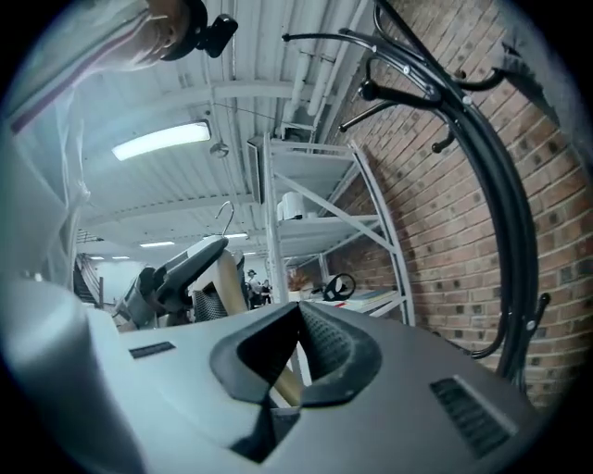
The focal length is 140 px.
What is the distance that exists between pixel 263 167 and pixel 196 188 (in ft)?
4.656

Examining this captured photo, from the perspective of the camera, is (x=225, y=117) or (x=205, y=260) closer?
(x=205, y=260)

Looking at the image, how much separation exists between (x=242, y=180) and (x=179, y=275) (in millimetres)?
2484

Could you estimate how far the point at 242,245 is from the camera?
3.861 metres

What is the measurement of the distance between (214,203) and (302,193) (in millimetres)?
2494

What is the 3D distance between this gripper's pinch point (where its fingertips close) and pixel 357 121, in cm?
35.8

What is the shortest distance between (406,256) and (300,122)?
1.550 metres

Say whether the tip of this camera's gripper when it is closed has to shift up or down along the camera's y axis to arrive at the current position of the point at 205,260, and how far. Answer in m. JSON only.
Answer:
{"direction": "up", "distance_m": 0.024}

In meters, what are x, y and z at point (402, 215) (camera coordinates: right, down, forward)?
(0.571, -0.109, 0.656)

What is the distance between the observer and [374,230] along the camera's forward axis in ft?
2.508

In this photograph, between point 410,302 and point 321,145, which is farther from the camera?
point 321,145

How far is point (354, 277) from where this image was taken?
1127mm

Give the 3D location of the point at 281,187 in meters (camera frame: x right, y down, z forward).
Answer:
(-0.122, -0.363, 1.026)

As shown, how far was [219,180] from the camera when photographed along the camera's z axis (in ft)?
6.912

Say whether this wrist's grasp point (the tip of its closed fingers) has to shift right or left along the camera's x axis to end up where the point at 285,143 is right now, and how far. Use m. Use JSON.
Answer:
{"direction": "left", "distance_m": 0.059}

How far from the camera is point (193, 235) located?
3.774 m

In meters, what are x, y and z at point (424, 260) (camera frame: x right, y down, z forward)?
(0.622, 0.124, 0.542)

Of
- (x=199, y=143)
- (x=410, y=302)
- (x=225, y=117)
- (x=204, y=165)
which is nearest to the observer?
(x=410, y=302)

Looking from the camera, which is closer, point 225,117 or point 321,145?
point 321,145

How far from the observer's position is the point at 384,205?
685mm

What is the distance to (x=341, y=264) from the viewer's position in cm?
131.6

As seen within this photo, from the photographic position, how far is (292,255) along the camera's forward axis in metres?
1.374

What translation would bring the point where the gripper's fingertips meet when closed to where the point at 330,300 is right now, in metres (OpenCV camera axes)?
(0.195, 0.319, 0.642)

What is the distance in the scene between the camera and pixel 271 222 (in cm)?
53.6

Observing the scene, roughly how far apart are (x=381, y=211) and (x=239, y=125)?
5.735 ft

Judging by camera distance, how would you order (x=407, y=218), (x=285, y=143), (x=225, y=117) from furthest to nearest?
(x=225, y=117) > (x=285, y=143) > (x=407, y=218)

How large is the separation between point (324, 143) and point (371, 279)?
1437 millimetres
